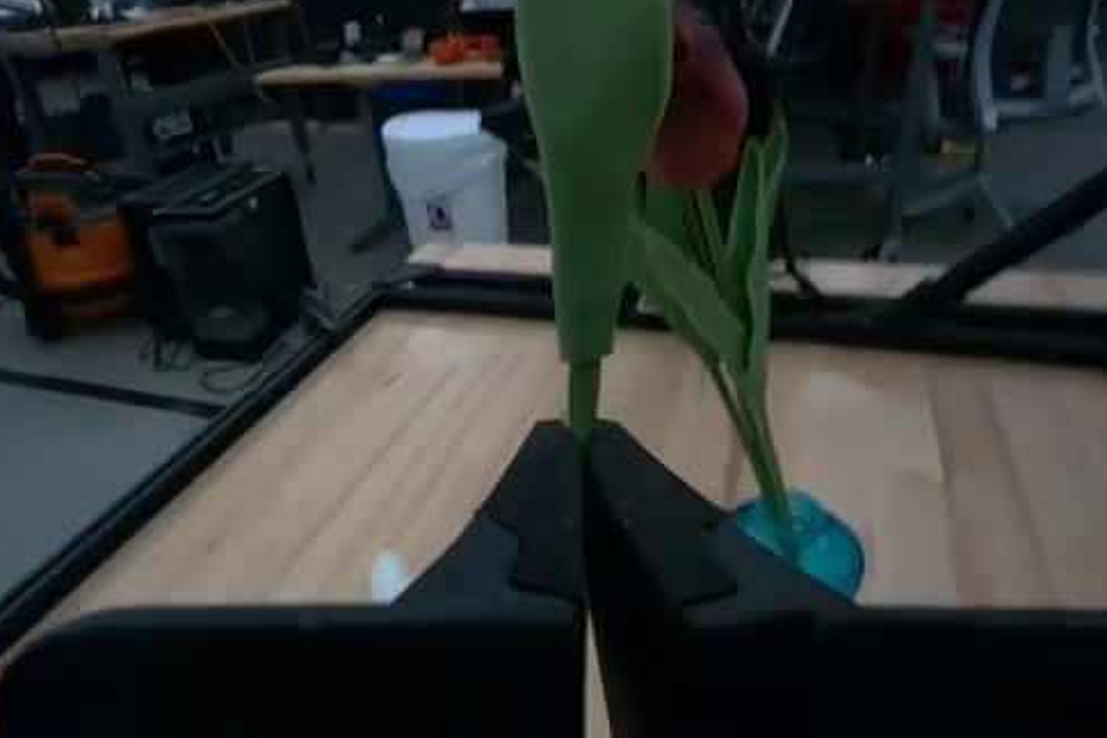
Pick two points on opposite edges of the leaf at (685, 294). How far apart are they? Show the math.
Physical size ≈ 1.9 cm
Opposite edges: (662, 315), (706, 276)
Apparent size = √((706 - 662)² + (315 - 276)²) = 59 px
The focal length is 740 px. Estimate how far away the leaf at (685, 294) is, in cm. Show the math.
Distance from the camera = focal length · physical size / apparent size = 740 · 1.9 / 59 = 23.8 cm
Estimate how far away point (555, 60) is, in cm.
9.3
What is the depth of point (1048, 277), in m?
0.713
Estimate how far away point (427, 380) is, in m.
0.672
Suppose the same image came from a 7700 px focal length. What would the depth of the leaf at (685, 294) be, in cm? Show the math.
Distance from the camera = focal length · physical size / apparent size = 7700 · 1.9 / 59 = 248.0 cm
